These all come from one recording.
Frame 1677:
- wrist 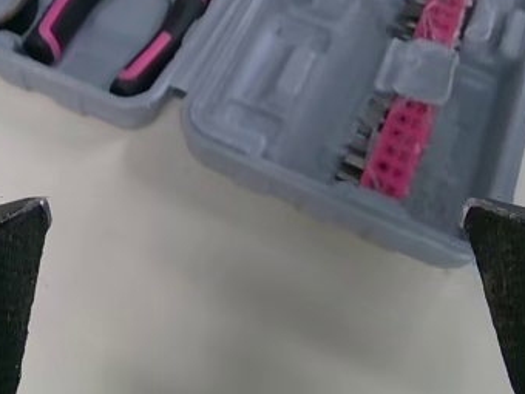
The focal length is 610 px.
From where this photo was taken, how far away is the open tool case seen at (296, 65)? 9.7 inches.
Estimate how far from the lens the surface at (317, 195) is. 8.3 inches.
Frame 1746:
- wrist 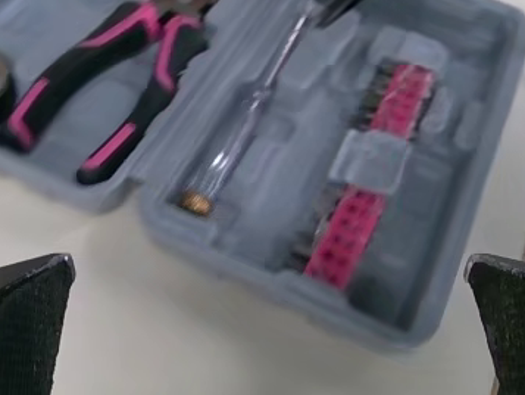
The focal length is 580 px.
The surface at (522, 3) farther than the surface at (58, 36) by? 2.4 inches.
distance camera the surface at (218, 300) 8.5 inches.
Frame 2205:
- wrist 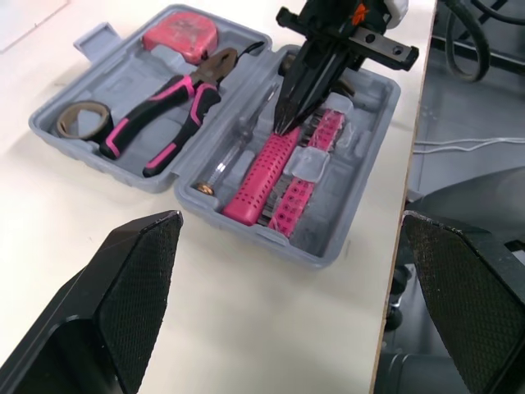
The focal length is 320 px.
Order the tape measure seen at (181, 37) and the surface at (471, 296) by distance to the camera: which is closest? The surface at (471, 296).
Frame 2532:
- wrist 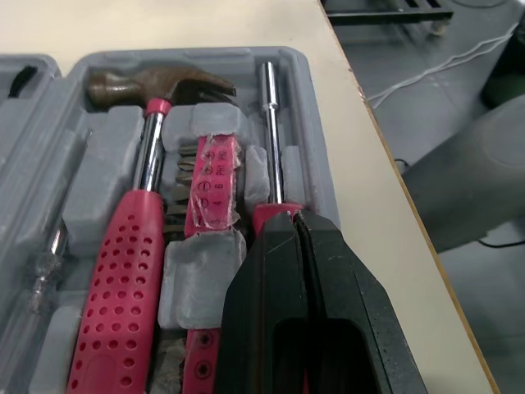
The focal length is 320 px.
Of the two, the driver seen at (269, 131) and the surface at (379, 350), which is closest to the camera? The surface at (379, 350).
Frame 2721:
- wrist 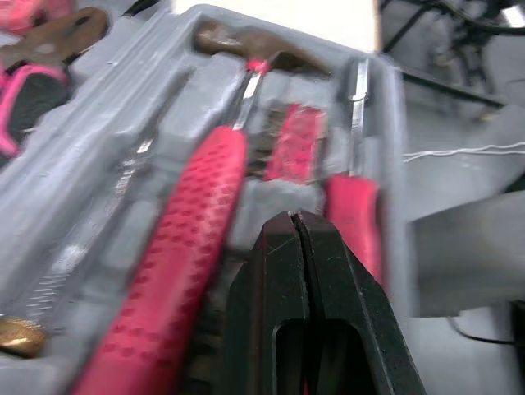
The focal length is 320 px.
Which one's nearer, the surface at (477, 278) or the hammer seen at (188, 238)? The hammer seen at (188, 238).
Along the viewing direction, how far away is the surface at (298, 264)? 2.7 inches.
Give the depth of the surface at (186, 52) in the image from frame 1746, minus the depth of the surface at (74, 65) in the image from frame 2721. 5.6 inches.
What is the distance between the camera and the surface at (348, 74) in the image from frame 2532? 7.2 inches.
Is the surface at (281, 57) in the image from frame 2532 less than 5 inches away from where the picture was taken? No.
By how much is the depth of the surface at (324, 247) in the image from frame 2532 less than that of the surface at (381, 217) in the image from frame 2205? 6.7 inches.
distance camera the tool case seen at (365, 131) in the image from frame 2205 10.7 inches.
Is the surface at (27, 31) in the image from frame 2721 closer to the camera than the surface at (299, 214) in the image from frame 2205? Yes.
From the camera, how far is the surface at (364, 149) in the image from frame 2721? 5.8 inches.
